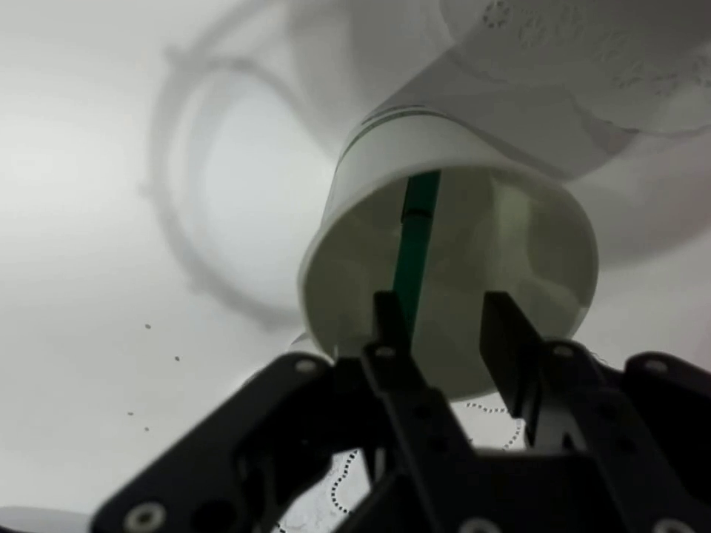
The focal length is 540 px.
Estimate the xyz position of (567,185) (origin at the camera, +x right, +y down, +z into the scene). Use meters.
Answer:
(0.102, -0.039, 0.265)

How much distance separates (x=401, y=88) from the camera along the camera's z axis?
9.29 inches

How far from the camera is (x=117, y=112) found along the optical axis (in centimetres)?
23.4

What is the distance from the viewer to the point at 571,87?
0.241 metres

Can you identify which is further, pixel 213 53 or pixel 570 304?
pixel 213 53

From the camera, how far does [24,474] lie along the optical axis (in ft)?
1.132

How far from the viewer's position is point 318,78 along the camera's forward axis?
232 millimetres

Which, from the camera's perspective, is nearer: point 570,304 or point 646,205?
point 570,304

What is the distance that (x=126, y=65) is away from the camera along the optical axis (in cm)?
22.4

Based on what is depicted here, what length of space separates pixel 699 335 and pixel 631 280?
0.064 meters

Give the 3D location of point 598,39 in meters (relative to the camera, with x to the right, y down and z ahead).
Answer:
(0.102, -0.095, 0.232)

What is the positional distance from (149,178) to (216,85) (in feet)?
0.180

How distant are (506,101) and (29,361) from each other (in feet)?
0.935

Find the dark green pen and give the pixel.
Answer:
(415, 244)

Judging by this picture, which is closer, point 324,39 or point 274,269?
point 324,39

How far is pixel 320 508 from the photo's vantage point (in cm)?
34.5

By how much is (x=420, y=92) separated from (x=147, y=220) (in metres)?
0.141

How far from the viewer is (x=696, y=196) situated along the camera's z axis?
0.273m
